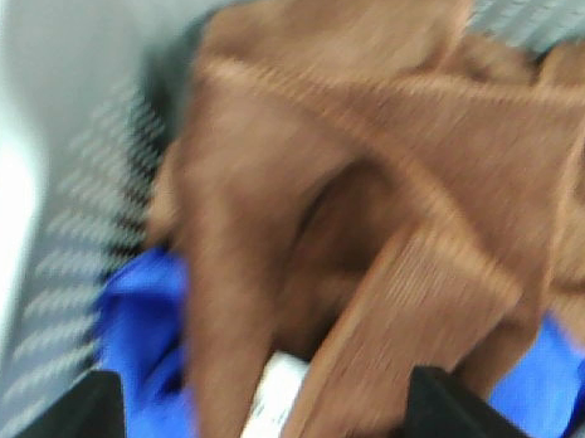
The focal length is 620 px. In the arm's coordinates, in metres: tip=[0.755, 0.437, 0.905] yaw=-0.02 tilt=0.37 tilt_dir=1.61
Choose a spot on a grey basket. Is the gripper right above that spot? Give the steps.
Grey basket: at (77, 228)
Going straight down, the gripper lands at: (261, 361)
Error right in the image: about -0.052 m
Error up in the image: about 0.037 m
Image right, in the arm's axes = (cos(yaw), sin(yaw)) = (cos(-0.02), sin(-0.02)) = (1.000, -0.020)
Image up, in the arm's axes = (-sin(yaw), cos(yaw)) = (0.020, 1.000)
Move = error right * image right + error up * image up = -0.052 * (1.000, -0.020) + 0.037 * (0.020, 1.000) = (-0.051, 0.038) m
Target = tip + move = (0.755, 0.437) + (-0.051, 0.038) = (0.704, 0.475) m
Length of the move = sqrt((-0.051)^2 + 0.038^2) = 0.064 m
Lined up (within 0.02 m)? 0.064 >= 0.02, so no
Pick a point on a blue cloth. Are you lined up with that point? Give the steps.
Blue cloth: at (145, 341)
Going straight down, the gripper lands at: (261, 361)
Error right in the image: about -0.040 m
Error up in the image: about 0.000 m
Image right, in the arm's axes = (cos(yaw), sin(yaw)) = (cos(-0.02), sin(-0.02)) = (1.000, -0.020)
Image up, in the arm's axes = (-sin(yaw), cos(yaw)) = (0.020, 1.000)
Move = error right * image right + error up * image up = -0.040 * (1.000, -0.020) + 0.000 * (0.020, 1.000) = (-0.040, 0.001) m
Target = tip + move = (0.755, 0.437) + (-0.040, 0.001) = (0.715, 0.438) m
Length of the move = sqrt((-0.040)^2 + 0.001^2) = 0.040 m
Lined up (within 0.02 m)? 0.040 >= 0.02, so no
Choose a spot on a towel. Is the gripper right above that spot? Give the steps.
Towel: at (365, 190)
Going straight down, the gripper lands at: (261, 361)
Error right in the image: about 0.033 m
Error up in the image: about 0.053 m
Image right, in the arm's axes = (cos(yaw), sin(yaw)) = (cos(-0.02), sin(-0.02)) = (1.000, -0.020)
Image up, in the arm's axes = (-sin(yaw), cos(yaw)) = (0.020, 1.000)
Move = error right * image right + error up * image up = 0.033 * (1.000, -0.020) + 0.053 * (0.020, 1.000) = (0.034, 0.052) m
Target = tip + move = (0.755, 0.437) + (0.034, 0.052) = (0.789, 0.489) m
Length of the move = sqrt(0.034^2 + 0.052^2) = 0.062 m
Lined up (within 0.02 m)? 0.062 >= 0.02, so no
